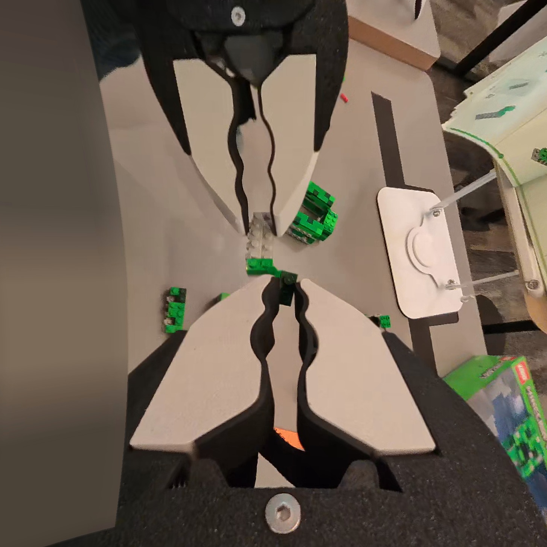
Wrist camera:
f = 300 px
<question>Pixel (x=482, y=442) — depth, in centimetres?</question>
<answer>It's 5.9 cm away.</answer>
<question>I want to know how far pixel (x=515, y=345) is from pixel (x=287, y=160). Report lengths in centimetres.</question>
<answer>Looks like 218.5 cm.</answer>
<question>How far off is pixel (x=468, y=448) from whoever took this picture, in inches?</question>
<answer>It's 2.3 in away.</answer>
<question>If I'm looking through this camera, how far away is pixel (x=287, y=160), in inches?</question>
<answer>The depth is 6.6 in.</answer>
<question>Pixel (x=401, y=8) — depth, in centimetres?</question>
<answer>Depth: 62.9 cm.</answer>
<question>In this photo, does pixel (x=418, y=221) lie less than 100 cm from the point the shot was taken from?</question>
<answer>yes</answer>
